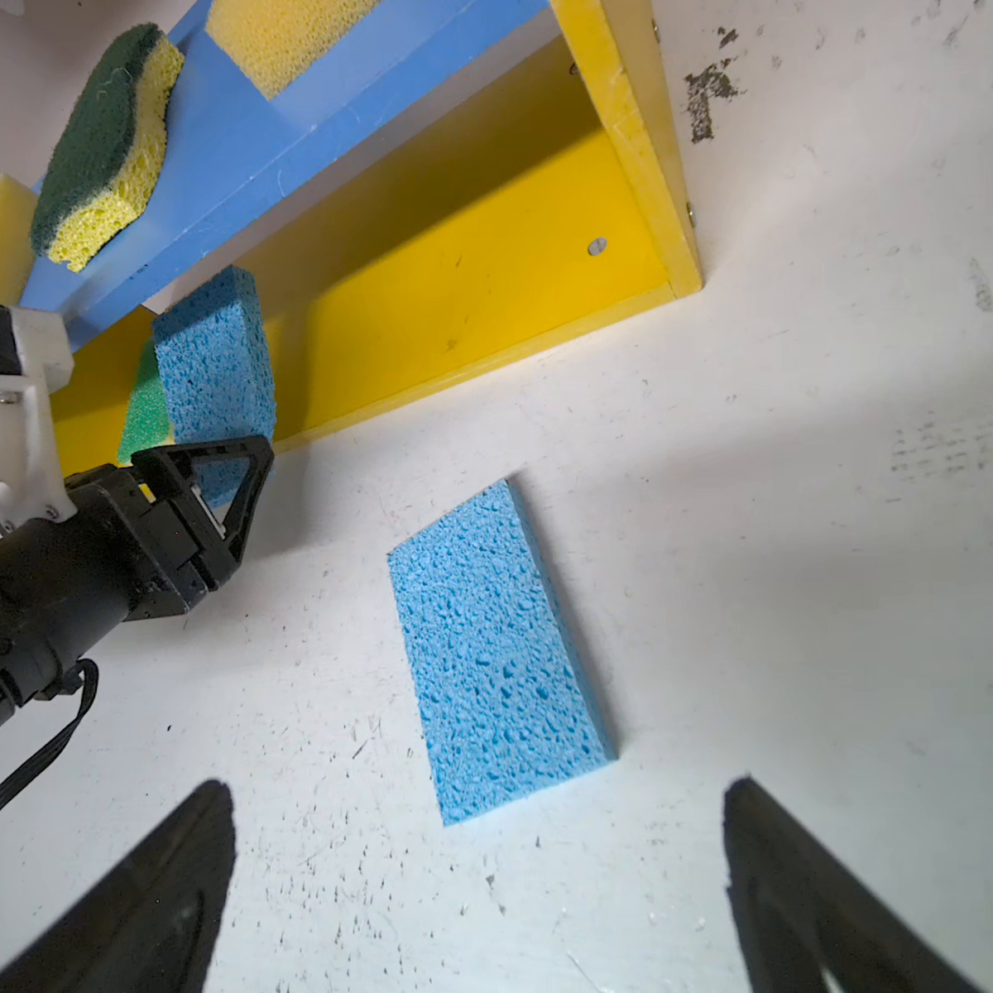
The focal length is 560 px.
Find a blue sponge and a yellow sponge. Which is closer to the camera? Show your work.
Blue sponge: pixel (510, 718), depth ≈ 22.2 cm
Yellow sponge: pixel (274, 35), depth ≈ 18.7 cm
Depths: 18.7 < 22.2
Closer to the camera: yellow sponge
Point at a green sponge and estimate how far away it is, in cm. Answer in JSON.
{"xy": [108, 156], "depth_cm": 24.3}
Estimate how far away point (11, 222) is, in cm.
34.0
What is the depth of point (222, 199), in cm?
20.7
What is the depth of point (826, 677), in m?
0.181
